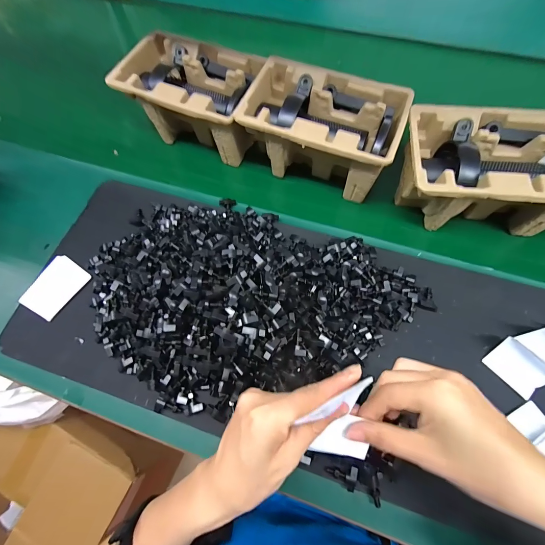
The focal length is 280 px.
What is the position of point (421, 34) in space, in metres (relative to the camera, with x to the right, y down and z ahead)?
(0.437, -0.697, 0.834)

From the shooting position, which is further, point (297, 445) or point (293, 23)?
point (293, 23)

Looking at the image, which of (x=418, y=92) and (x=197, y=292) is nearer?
(x=197, y=292)

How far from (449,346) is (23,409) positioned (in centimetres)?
81.9

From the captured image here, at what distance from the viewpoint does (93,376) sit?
0.373 meters

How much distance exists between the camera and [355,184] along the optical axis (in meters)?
0.430

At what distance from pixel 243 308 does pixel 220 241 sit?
0.098m

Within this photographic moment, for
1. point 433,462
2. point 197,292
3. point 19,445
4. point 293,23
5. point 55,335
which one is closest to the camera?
point 433,462

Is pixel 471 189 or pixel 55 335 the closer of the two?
pixel 471 189

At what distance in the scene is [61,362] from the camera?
372 millimetres

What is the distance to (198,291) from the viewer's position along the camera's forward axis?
32.0cm

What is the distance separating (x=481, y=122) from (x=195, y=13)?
0.879 meters

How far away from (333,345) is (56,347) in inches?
14.40

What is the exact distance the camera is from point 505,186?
13.25 inches

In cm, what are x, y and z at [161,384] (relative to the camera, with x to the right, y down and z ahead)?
(-13.8, 13.9, 35.2)

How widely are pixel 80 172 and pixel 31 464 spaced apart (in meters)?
0.669

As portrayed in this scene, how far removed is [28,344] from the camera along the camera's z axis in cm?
38.4

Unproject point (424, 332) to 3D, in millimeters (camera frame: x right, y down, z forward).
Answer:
(201, 80, 376)

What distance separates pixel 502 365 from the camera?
1.151 ft

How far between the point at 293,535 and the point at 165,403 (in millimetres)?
190

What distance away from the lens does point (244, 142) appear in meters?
0.480

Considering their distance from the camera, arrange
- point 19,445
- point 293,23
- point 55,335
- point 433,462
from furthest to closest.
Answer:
point 293,23, point 19,445, point 55,335, point 433,462

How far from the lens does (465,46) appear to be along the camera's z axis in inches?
31.86
